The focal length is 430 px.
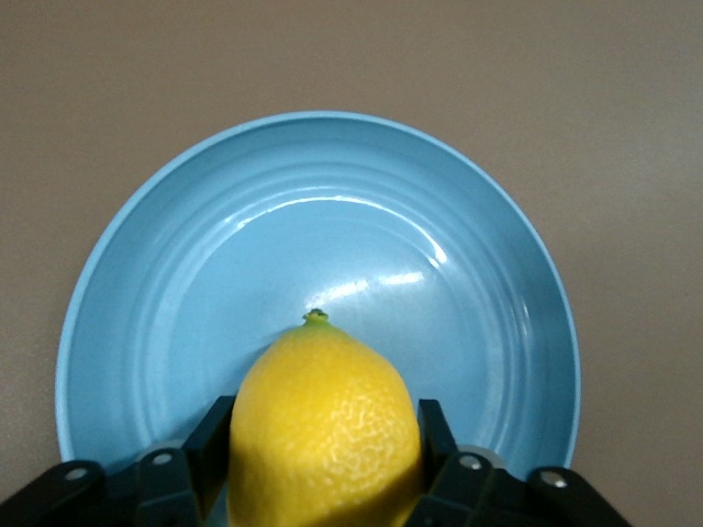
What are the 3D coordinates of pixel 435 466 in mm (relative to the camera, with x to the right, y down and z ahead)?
(23, 56, 120)

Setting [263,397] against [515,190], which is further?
[515,190]

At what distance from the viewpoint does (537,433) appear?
18.0cm

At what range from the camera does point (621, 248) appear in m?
0.239

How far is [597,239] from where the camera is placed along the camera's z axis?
0.770 feet

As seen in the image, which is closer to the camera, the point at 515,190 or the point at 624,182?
the point at 515,190

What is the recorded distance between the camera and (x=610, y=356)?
22.0 centimetres

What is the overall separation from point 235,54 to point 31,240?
0.117m

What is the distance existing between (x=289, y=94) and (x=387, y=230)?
3.12 inches

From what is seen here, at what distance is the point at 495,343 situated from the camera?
0.192 meters

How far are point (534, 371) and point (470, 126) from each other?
0.129 m

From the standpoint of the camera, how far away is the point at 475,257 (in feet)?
0.641

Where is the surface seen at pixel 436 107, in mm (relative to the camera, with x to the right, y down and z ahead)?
(43, -85, 223)

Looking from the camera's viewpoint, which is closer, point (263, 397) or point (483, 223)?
point (263, 397)

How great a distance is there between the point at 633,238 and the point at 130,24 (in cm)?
28.0

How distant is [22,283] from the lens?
0.153 m

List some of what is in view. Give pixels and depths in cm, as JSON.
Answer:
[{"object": "yellow lemon", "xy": [326, 423], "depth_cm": 11.2}]

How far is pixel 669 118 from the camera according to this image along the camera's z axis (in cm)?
27.5
